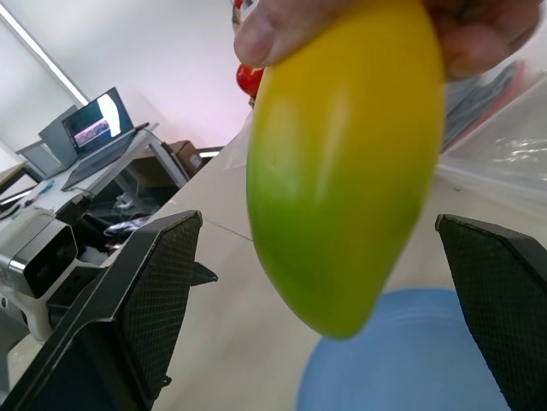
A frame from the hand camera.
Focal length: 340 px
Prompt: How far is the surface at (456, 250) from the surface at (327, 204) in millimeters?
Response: 41 millimeters

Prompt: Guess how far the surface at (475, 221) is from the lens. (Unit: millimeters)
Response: 90 millimeters

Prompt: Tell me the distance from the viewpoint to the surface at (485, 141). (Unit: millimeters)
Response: 381 millimeters

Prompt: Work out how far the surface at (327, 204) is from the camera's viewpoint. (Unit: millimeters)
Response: 82 millimeters

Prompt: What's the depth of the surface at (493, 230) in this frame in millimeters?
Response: 79 millimeters

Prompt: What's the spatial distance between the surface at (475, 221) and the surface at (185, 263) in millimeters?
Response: 78 millimeters

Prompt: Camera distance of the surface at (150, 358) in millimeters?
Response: 67 millimeters

